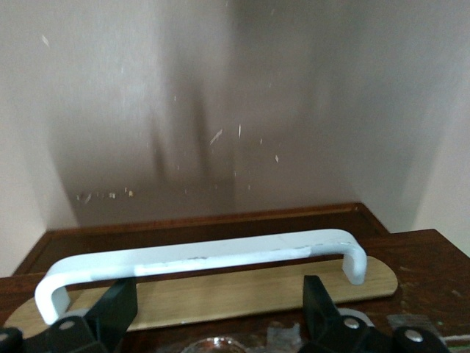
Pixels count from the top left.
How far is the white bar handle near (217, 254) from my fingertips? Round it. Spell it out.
four centimetres
